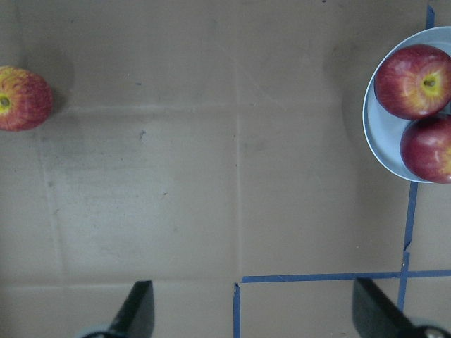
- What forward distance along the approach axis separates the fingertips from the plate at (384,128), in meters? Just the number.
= 0.255
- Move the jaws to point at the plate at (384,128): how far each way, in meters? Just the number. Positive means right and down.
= [+0.184, -0.086]
